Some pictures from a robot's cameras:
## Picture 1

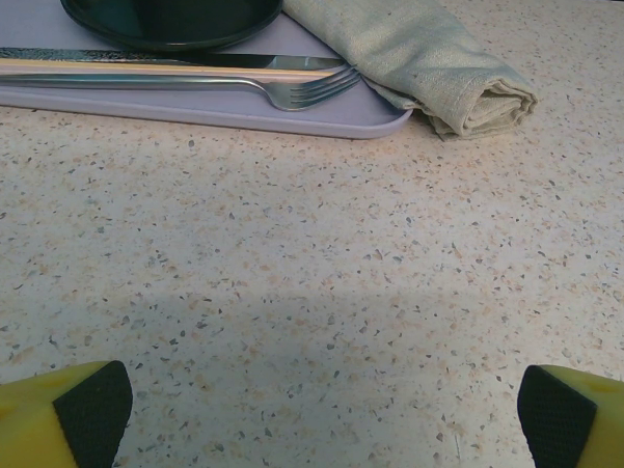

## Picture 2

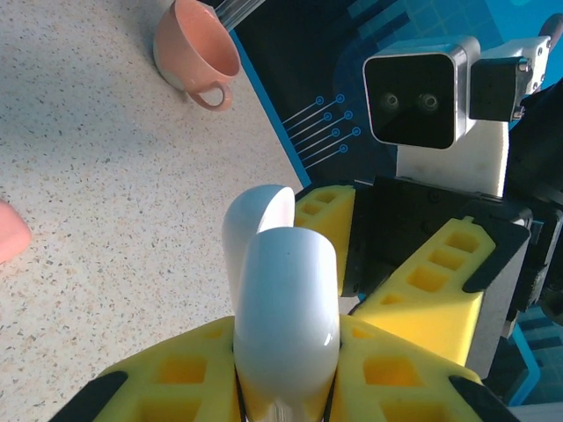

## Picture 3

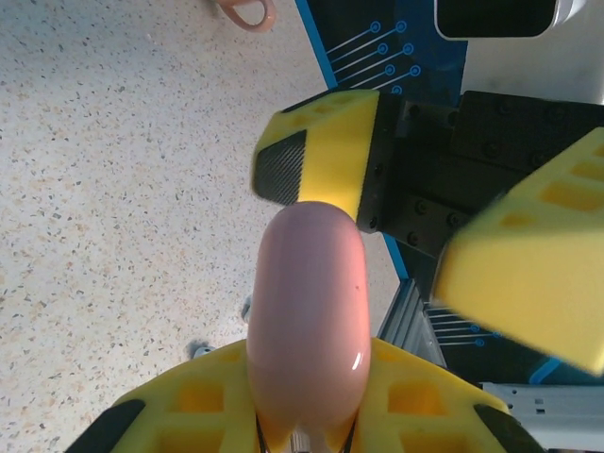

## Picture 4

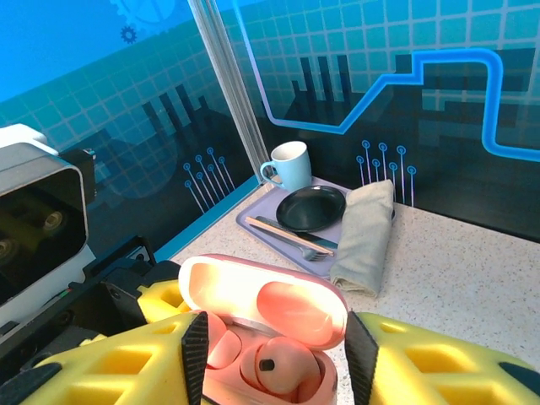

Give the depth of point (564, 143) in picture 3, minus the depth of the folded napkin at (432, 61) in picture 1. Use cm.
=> -12 cm
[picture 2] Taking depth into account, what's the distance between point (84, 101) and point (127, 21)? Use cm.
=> approx. 17 cm
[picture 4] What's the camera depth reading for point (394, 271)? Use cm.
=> approx. 55 cm
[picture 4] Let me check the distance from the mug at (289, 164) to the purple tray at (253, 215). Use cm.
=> approx. 15 cm
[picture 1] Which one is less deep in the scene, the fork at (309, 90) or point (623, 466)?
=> point (623, 466)
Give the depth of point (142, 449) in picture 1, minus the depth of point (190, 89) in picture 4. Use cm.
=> -62 cm
